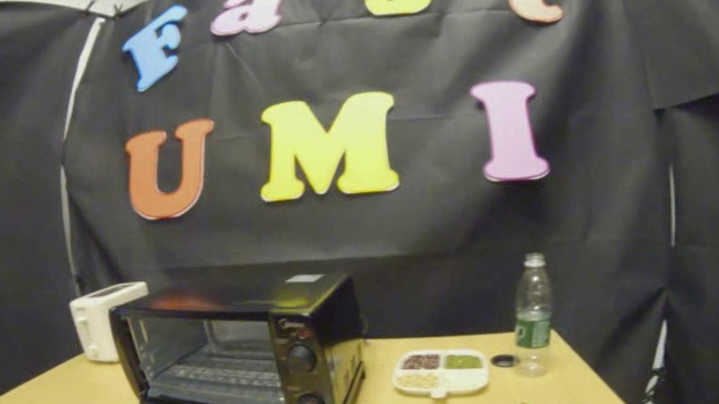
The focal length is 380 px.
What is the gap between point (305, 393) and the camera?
395mm

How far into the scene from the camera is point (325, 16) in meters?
0.987

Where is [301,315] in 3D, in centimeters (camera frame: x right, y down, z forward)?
(-6.7, 14.0, 39.3)

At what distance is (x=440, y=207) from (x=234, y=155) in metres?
0.561

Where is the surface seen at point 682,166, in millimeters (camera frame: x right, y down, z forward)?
(784, -152, 669)

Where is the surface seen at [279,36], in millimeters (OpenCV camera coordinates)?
(-248, -562, 989)

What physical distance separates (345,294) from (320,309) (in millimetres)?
141

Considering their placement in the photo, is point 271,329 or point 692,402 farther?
point 692,402

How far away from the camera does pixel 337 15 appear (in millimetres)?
985

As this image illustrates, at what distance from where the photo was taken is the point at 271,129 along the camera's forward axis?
963 mm

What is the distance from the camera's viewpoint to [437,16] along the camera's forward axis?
3.091 feet

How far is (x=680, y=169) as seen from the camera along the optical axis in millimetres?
677

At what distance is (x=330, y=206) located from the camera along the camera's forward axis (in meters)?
0.919

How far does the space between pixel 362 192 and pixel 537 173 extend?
42.9 centimetres

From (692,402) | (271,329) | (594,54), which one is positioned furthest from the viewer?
(594,54)

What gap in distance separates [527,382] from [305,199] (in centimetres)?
68.6

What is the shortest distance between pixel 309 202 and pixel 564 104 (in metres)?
0.712

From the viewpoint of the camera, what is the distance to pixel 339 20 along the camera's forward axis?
38.65 inches

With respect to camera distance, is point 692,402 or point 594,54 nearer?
point 692,402

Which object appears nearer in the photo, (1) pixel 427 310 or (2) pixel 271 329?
(2) pixel 271 329

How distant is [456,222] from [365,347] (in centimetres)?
38.7

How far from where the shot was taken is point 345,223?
90.5 centimetres

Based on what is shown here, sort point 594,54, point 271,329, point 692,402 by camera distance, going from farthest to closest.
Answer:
point 594,54
point 692,402
point 271,329
